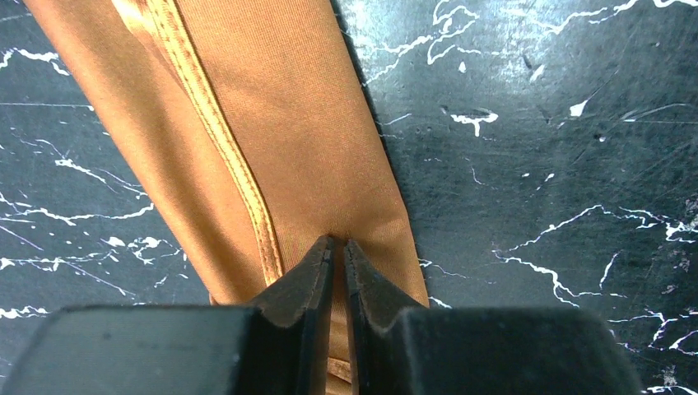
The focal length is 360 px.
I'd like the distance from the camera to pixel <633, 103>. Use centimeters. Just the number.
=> 12.1
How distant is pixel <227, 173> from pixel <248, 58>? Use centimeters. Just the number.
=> 4.8
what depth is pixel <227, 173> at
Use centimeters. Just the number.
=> 15.1
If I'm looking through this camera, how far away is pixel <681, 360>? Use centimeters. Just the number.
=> 15.1
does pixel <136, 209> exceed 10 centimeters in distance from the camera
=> yes
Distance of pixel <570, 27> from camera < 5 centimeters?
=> no
